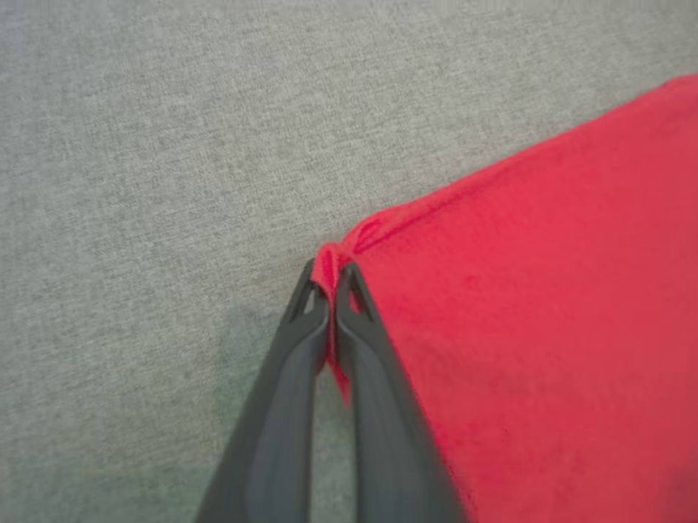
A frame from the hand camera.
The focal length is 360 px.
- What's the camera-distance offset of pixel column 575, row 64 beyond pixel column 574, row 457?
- ~33 mm
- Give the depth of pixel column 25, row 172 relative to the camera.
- ~116 mm
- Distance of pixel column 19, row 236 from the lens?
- ~111 mm
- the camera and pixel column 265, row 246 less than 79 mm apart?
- No
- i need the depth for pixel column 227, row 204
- ~124 mm
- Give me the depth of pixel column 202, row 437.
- ~109 mm
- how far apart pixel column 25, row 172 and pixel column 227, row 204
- ~77 mm
